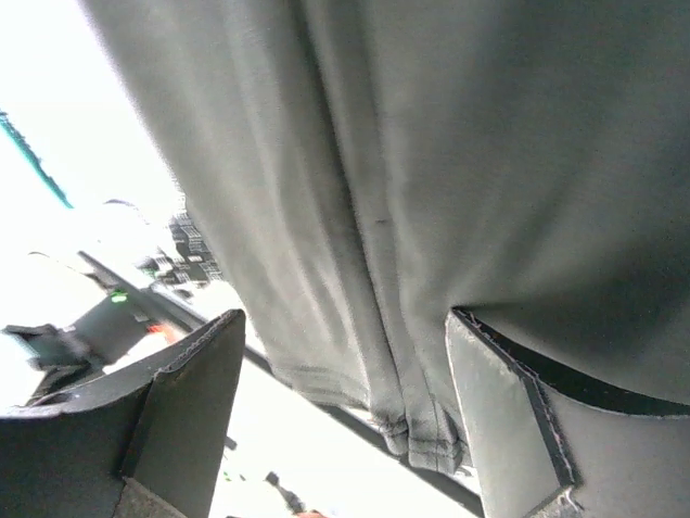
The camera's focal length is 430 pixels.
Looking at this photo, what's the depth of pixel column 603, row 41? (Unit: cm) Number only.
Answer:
7.6
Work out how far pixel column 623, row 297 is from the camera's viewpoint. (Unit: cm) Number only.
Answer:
10.5
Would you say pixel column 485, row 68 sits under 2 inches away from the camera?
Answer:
no
